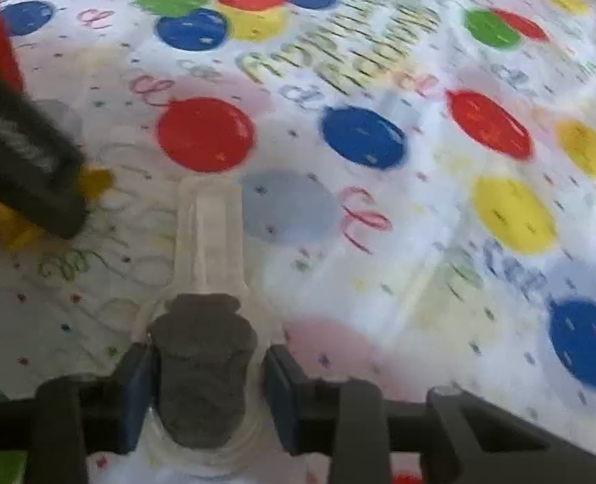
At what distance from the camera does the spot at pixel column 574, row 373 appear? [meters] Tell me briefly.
Depth: 0.180 m.
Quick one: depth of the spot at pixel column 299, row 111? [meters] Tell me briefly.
About 0.246 m.
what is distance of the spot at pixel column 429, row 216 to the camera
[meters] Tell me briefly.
0.216 m or so.
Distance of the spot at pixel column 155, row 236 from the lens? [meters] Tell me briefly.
About 0.198 m from the camera.
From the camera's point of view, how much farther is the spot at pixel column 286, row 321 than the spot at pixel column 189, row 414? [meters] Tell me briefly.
Around 0.052 m deeper.
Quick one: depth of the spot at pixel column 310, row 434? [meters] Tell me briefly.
That's 0.098 m.
